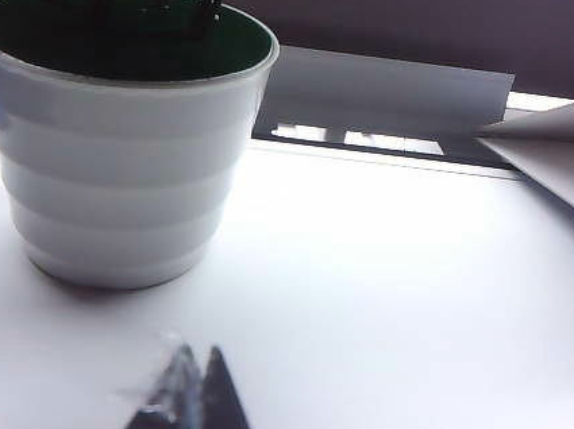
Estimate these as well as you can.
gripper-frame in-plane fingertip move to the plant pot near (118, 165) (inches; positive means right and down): -2, 3
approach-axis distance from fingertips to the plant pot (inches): 7
